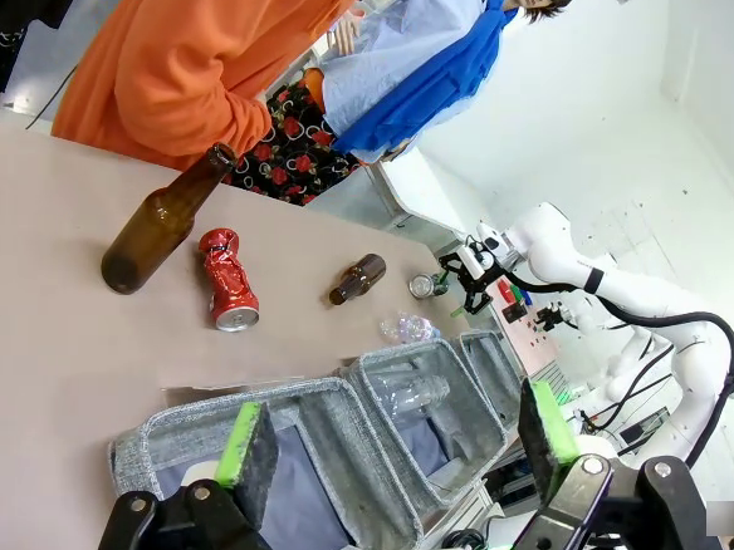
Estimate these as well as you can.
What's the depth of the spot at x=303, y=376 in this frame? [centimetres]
Depth: 59.2 centimetres.
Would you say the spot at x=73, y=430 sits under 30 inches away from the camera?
yes
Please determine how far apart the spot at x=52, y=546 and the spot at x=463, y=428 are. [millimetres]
Roughly 668 millimetres.
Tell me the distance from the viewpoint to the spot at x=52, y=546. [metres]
That's 0.238 metres.
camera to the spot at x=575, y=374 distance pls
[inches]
Approximately 130.2 inches.
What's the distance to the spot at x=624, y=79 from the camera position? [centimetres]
Its depth is about 267.0 centimetres.
